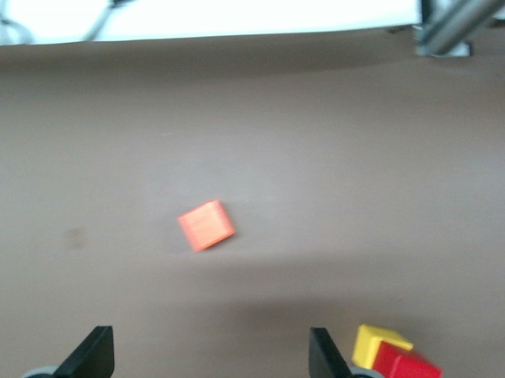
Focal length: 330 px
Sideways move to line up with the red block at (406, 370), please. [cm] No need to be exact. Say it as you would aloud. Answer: right twenty centimetres
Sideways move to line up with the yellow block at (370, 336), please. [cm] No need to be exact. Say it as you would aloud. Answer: right eighteen centimetres
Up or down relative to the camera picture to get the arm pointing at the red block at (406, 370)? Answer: down
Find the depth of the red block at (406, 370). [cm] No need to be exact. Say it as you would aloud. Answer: thirty-five centimetres
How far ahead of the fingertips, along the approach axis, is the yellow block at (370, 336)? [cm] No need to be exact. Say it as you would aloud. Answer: twenty-four centimetres
